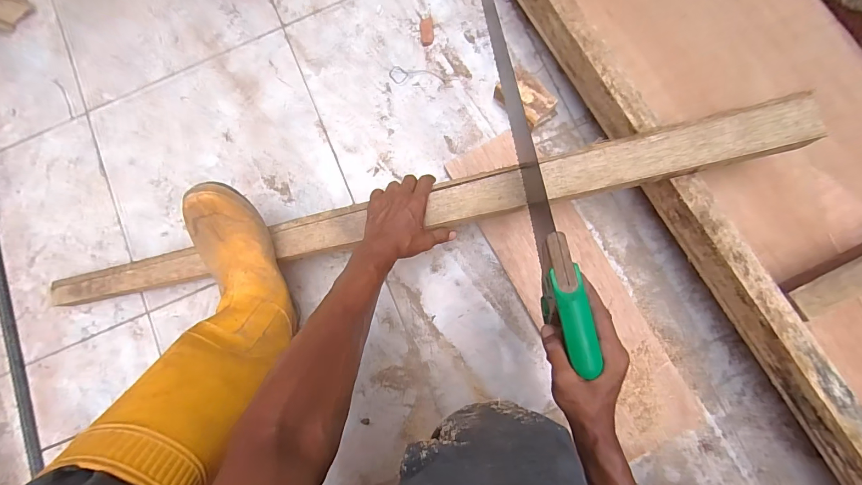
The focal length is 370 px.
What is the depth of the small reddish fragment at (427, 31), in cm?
66.0
